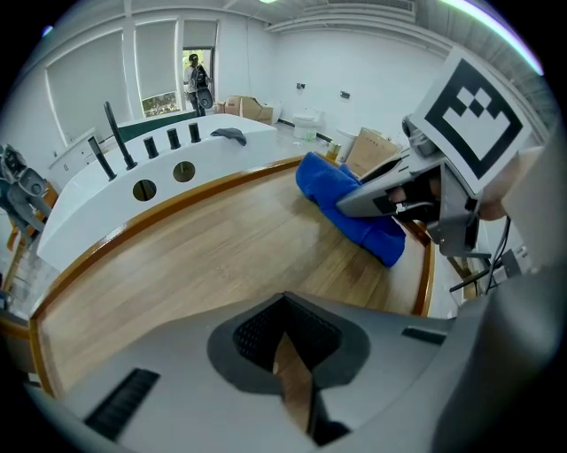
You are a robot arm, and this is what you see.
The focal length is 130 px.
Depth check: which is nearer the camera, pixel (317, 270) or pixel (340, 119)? pixel (317, 270)
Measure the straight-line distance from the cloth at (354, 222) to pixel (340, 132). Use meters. 2.220 metres
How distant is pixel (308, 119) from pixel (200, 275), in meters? 3.000 metres
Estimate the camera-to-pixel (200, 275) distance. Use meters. 0.103 metres
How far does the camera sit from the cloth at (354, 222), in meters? 0.147 metres
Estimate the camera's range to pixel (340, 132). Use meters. 1.662 metres
